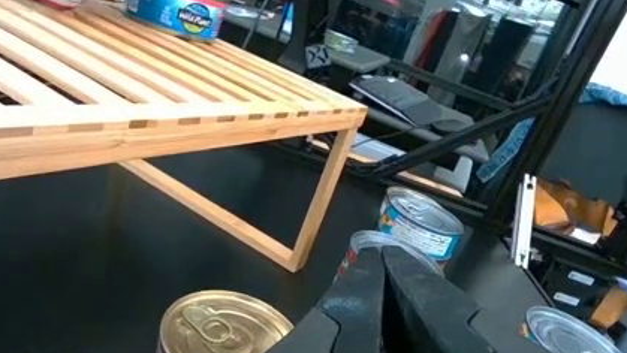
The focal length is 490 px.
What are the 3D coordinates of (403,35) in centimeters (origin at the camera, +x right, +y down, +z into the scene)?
(45.7, -71.8, 247.1)

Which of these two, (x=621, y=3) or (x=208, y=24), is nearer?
(x=208, y=24)

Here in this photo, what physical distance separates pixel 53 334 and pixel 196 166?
0.316m

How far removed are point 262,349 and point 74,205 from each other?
0.775 ft

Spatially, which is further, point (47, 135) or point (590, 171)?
point (590, 171)

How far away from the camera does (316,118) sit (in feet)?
1.037

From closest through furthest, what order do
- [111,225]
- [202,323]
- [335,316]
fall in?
[335,316]
[202,323]
[111,225]

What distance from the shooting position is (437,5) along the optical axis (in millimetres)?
2404

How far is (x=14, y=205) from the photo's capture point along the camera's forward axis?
38.9 centimetres

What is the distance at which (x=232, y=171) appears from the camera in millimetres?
613

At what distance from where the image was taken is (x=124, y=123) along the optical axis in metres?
0.148

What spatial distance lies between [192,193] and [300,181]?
19.5 cm

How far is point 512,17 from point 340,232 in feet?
6.861

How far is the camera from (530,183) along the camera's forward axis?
0.631m

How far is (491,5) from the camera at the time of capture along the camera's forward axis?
2299 millimetres

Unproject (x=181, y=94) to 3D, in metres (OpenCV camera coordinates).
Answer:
(-0.059, -0.037, 0.221)

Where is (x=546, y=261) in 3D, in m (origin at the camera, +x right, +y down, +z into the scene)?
(0.348, 0.126, 0.709)

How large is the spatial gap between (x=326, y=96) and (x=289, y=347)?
31.9cm

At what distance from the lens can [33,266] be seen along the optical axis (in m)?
0.336

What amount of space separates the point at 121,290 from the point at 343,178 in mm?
439

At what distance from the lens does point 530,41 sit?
2.246 meters

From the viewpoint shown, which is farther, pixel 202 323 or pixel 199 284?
pixel 199 284

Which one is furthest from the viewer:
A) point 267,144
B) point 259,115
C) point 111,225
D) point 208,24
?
point 267,144
